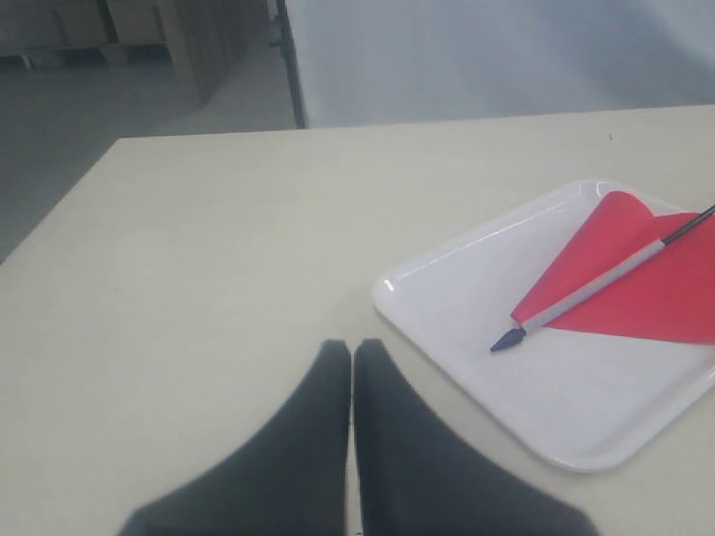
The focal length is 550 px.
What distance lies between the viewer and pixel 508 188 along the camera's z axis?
1.726 ft

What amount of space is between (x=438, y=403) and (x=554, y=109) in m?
0.736

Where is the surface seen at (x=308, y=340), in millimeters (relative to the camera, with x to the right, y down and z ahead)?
(-32, 67, 381)

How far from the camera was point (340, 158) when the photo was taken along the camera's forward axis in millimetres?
608

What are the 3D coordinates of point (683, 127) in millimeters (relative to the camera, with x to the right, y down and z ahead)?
(354, -125, 600)

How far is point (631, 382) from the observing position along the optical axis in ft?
1.070

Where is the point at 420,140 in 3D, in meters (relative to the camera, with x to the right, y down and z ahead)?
(0.074, -0.118, 0.628)

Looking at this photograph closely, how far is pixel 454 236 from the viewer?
0.467 m

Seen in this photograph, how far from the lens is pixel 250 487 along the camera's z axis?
61 millimetres

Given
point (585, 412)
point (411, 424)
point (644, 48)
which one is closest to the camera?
point (411, 424)

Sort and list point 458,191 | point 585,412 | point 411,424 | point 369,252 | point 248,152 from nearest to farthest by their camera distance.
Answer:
point 411,424 → point 585,412 → point 369,252 → point 458,191 → point 248,152

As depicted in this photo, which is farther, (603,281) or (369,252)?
(369,252)

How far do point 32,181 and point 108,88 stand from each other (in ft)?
3.344

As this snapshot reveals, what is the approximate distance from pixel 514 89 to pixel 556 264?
58.2 cm

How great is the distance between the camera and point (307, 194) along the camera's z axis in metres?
0.548

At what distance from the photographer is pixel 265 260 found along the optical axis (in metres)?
0.463

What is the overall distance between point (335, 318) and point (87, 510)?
0.185 meters

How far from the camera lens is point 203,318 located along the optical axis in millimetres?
409

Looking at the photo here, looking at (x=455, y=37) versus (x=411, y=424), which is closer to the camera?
(x=411, y=424)

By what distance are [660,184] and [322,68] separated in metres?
0.568

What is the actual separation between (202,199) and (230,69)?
9.666 feet

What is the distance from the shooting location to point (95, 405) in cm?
35.0

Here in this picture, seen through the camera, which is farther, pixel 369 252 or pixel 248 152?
pixel 248 152
